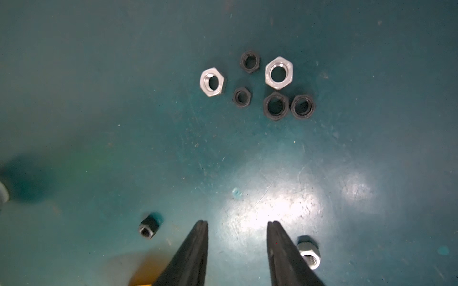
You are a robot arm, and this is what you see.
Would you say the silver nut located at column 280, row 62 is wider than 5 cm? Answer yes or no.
no
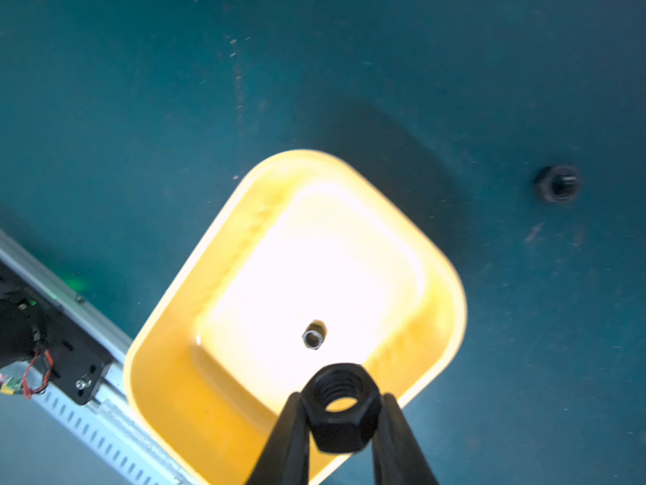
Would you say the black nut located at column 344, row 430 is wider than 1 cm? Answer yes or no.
yes
